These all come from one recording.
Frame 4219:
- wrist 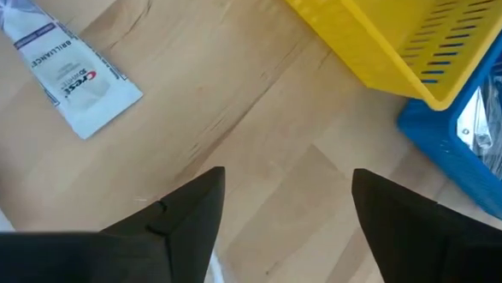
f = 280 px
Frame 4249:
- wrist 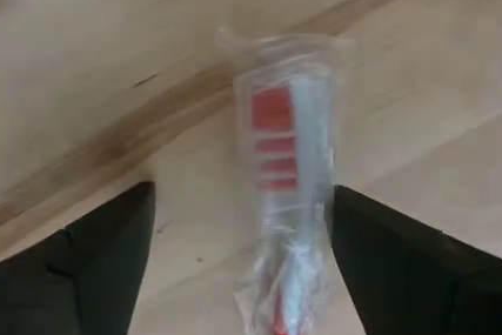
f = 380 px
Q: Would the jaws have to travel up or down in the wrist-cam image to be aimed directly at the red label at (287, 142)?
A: Up
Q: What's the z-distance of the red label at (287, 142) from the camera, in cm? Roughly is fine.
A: 10 cm
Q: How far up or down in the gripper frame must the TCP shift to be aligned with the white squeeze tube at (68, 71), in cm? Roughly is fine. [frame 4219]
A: Up by 4 cm
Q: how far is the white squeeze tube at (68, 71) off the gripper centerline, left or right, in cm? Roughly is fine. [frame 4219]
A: Left by 11 cm
